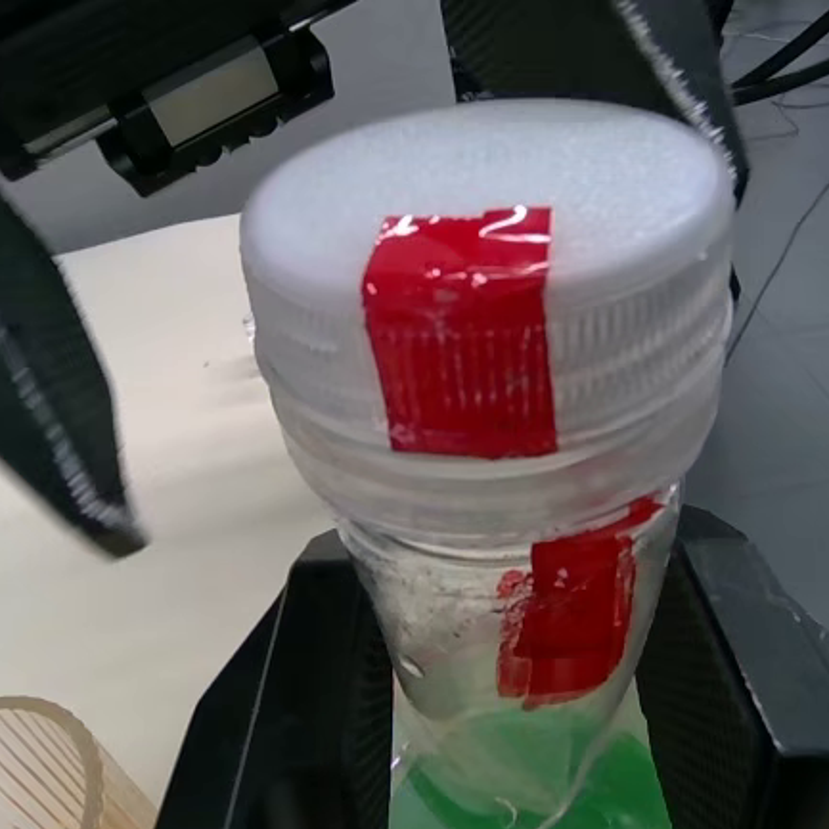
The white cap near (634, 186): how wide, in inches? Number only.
1.4
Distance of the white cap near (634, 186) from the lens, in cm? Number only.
5.5
